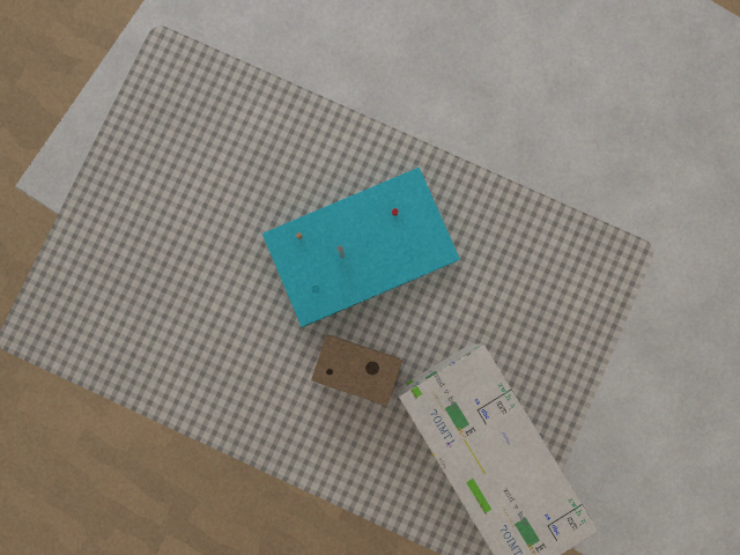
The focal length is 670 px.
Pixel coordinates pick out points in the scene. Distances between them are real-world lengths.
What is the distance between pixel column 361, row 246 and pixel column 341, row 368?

Around 6 inches

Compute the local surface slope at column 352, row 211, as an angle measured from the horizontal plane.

Around 0 deg

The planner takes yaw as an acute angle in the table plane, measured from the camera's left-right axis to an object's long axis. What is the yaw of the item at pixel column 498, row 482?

Around 59 deg

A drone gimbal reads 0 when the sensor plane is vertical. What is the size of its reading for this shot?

Around 85 deg

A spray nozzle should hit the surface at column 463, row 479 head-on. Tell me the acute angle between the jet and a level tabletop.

Around 90 deg

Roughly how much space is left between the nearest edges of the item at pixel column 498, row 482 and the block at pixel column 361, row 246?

Around 4 inches

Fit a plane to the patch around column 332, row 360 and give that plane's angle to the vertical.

Around 90 deg

